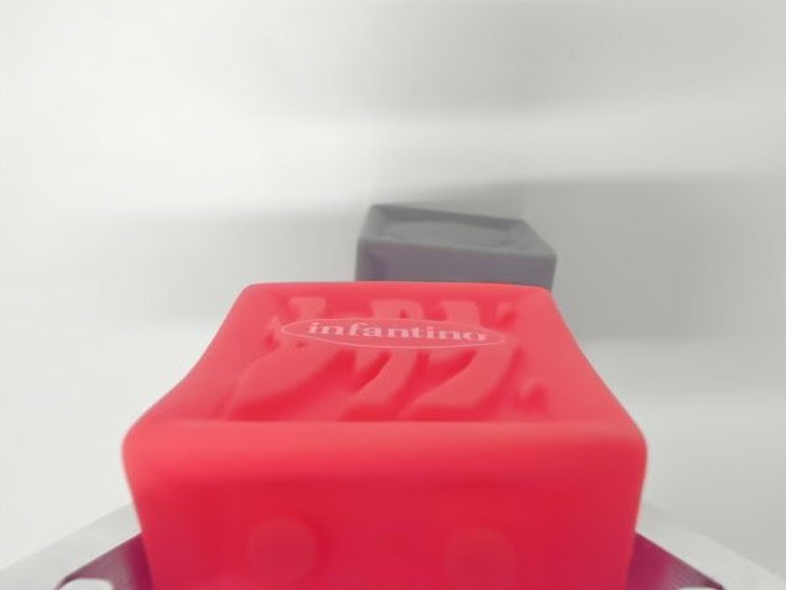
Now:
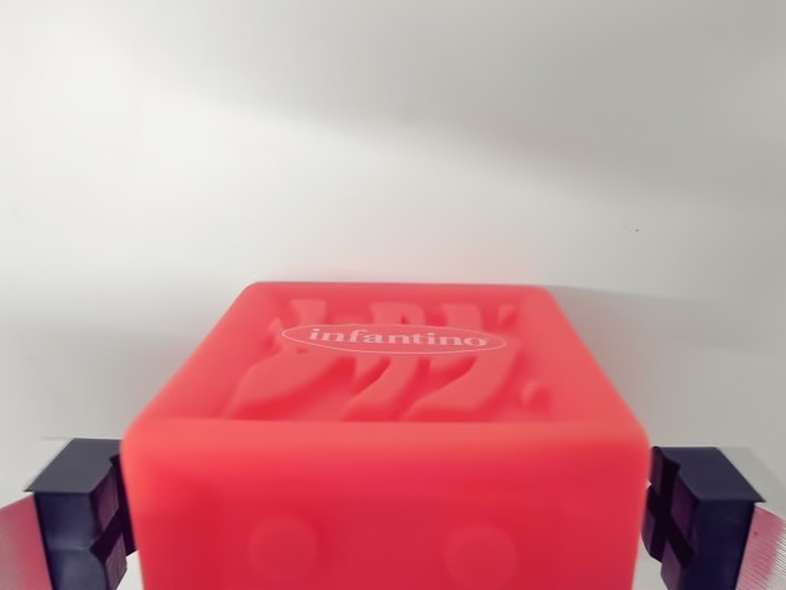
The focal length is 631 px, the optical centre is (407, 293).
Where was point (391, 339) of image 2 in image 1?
moved
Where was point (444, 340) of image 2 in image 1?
moved
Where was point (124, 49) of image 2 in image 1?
out of view
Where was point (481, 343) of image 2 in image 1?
moved
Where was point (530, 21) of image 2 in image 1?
out of view
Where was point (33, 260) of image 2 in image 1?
out of view
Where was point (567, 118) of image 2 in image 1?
out of view
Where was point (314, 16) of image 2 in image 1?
out of view
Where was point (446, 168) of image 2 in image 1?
out of view
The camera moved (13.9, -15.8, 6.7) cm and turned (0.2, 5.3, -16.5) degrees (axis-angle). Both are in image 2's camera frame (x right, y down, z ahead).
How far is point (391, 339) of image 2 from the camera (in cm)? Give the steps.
Match in image 1: it moved, so can't triangulate
Depth by eye ~ 9.2 cm
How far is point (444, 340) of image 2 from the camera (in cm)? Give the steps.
Match in image 1: it moved, so can't triangulate
Depth by eye ~ 9.2 cm
